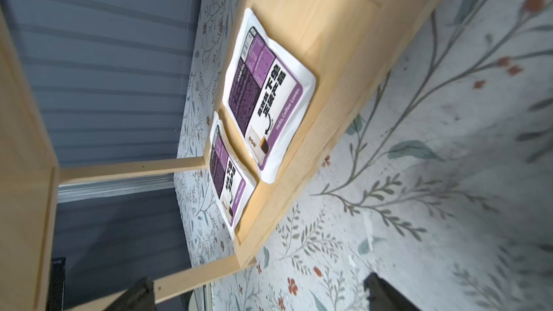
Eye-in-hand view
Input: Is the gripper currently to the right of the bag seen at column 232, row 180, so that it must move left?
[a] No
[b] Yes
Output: b
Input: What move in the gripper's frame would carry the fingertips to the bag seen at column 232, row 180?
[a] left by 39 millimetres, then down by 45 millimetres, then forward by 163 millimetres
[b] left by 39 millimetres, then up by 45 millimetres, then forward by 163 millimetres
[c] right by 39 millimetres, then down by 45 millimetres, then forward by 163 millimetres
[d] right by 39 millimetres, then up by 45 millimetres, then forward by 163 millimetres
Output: a
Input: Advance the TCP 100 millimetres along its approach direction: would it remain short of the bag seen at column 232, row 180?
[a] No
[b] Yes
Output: b
